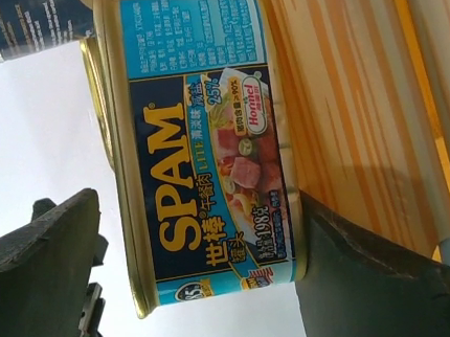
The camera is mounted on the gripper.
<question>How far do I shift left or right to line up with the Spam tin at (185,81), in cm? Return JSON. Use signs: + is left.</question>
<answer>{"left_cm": 0.1}</answer>
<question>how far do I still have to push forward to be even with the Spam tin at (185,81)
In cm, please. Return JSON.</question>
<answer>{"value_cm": 0.5}</answer>
